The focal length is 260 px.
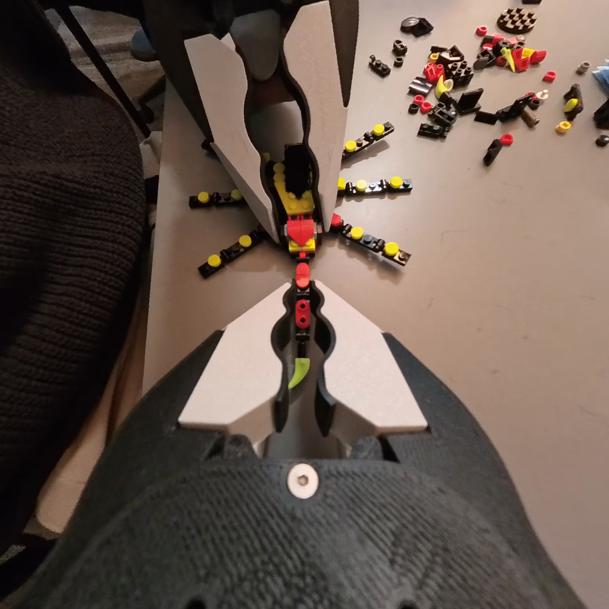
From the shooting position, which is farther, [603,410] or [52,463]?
[52,463]

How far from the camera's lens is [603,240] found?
0.166 meters

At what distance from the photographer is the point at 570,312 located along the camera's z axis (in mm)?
153

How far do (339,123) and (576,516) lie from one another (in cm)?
22.7

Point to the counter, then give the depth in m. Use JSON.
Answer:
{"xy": [494, 329], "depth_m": 0.152}

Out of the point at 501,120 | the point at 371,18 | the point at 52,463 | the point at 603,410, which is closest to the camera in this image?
the point at 603,410

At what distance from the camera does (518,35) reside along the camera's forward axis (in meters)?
0.227

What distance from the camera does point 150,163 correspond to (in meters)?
0.264

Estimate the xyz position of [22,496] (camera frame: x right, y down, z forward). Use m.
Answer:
(-0.170, 0.116, 0.154)

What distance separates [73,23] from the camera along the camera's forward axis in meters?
0.611

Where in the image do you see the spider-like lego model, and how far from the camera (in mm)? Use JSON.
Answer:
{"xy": [298, 211], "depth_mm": 161}

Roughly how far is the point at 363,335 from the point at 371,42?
0.974 feet

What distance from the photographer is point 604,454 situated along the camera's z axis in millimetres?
130

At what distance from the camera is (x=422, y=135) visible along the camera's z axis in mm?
201

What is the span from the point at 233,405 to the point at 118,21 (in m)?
2.410

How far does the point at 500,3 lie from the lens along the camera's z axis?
0.246 meters

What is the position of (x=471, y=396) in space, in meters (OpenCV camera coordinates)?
(0.092, 0.051, 0.141)

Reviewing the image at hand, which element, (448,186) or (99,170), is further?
(448,186)

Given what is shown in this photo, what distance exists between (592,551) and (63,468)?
28.4 cm
